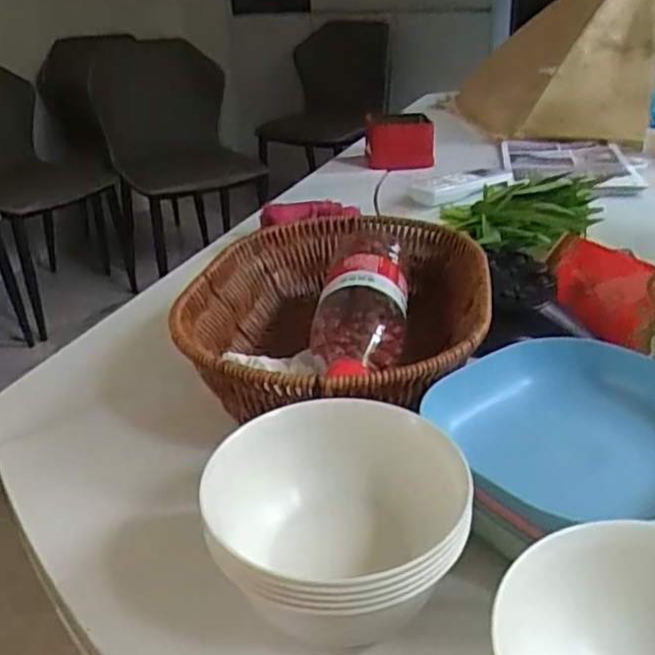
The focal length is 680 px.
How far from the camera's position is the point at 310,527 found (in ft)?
1.14

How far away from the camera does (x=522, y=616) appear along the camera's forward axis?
0.24m

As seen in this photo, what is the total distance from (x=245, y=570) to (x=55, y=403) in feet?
0.93

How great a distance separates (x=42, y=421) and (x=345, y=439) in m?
0.23

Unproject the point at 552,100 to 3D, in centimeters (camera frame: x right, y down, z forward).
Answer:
(36.9, -37.2, 111.0)

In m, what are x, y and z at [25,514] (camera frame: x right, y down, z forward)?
(-0.162, 0.100, 0.371)

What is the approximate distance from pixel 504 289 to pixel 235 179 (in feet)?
7.37

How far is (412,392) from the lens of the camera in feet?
1.21

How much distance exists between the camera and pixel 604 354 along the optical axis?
392 millimetres

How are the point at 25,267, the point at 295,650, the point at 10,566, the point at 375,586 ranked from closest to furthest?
the point at 375,586 < the point at 295,650 < the point at 10,566 < the point at 25,267

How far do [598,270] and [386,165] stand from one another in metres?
0.54

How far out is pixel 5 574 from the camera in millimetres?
1307

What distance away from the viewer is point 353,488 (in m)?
0.35

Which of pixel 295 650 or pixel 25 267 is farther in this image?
pixel 25 267

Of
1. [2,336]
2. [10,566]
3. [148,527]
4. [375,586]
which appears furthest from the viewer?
[2,336]

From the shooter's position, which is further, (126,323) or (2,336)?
(2,336)

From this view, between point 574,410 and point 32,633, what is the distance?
111.7cm

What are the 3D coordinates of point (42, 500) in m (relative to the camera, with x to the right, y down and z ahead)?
(-0.158, 0.096, 0.382)

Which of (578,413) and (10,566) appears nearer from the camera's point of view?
(578,413)

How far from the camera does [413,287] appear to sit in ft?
1.90

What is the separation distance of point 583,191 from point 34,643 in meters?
1.10

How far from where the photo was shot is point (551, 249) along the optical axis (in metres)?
0.59

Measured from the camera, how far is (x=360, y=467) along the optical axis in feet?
1.13
